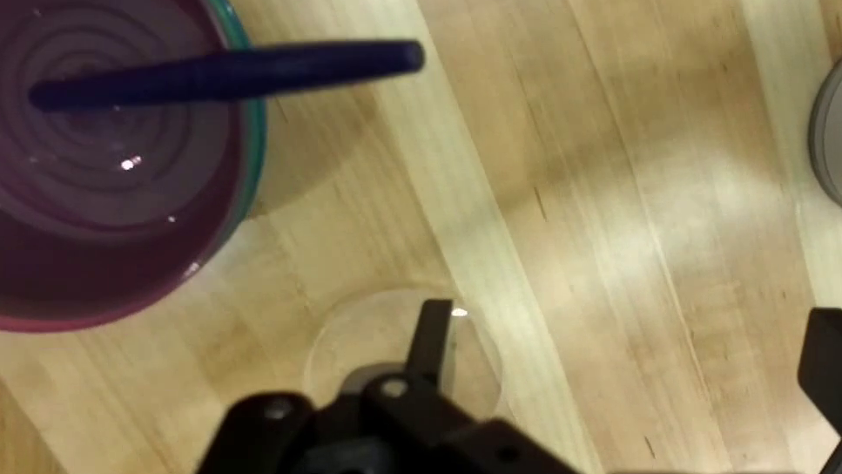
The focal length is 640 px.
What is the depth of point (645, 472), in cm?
28.1
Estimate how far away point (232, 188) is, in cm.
17.3
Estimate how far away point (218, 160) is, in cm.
21.0
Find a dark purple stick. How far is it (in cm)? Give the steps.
Location: (239, 75)
Opposite edges: (223, 52), (230, 100)
Size in the image = √((230 - 223)² + (100 - 52)²) = 49 px
Actual size ≈ 1.1 cm
Distance = focal length × actual size / size in the image = 640 × 1.1 / 49 = 14.4 cm
